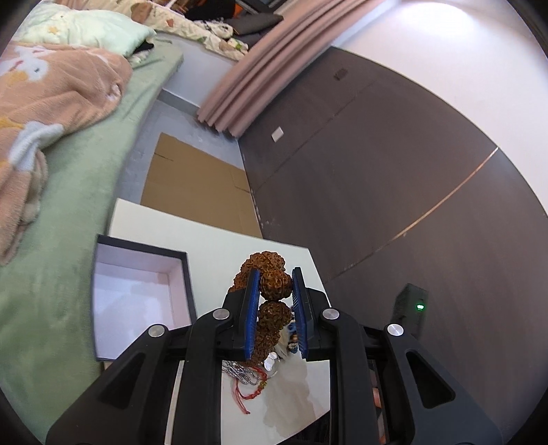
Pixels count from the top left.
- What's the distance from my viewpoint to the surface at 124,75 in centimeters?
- 32.4 cm
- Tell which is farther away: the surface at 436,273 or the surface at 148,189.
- the surface at 148,189
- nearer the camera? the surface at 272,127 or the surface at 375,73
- the surface at 375,73
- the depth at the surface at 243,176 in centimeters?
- 149.0 cm
